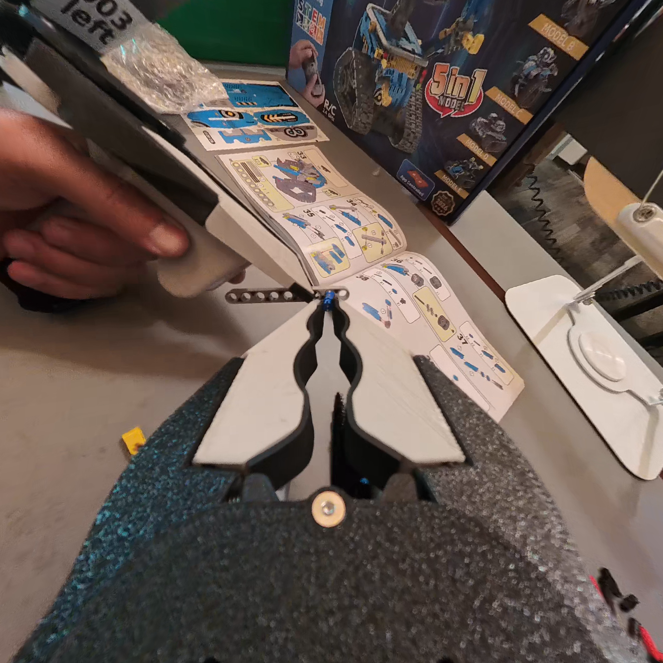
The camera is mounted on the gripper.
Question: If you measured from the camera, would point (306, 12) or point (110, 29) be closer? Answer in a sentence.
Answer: Out of point (306, 12) and point (110, 29), closest to the camera is point (110, 29).

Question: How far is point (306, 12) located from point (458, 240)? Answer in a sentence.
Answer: A straight line from point (306, 12) to point (458, 240) would be 0.327 m long.

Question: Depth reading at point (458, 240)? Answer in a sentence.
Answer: The range from the camera to point (458, 240) is 0.363 m.

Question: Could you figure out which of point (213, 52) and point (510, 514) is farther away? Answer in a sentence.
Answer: Looking at point (213, 52) and point (510, 514), the one further back is point (213, 52).

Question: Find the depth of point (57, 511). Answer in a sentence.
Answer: Point (57, 511) sits 0.135 m from the camera.

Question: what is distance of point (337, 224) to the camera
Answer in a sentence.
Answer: From the viewpoint of this photo, point (337, 224) is 0.274 m away.

